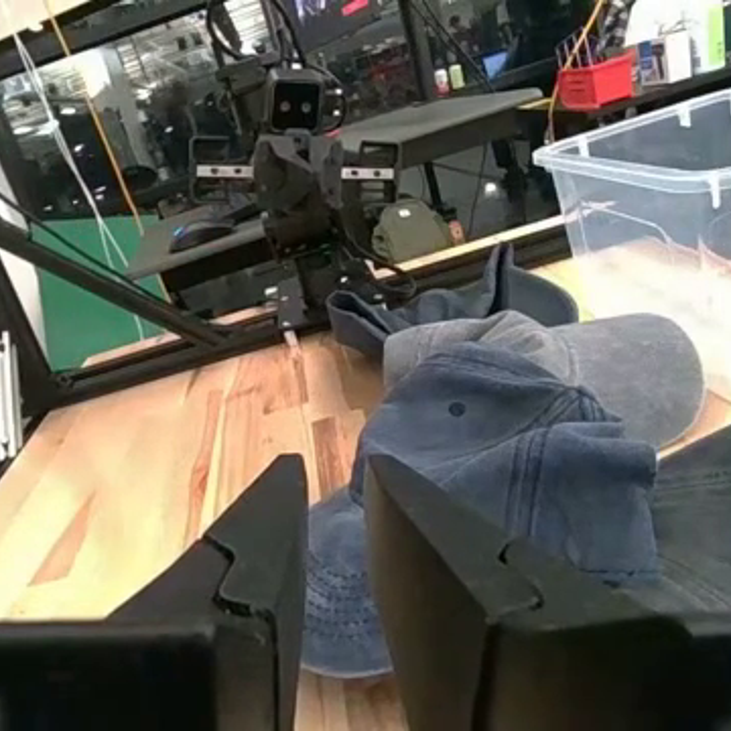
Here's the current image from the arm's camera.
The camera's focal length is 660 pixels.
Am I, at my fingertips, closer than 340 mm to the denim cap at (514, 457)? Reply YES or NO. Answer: YES
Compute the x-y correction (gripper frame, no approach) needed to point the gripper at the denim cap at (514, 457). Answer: right by 90 mm and down by 83 mm
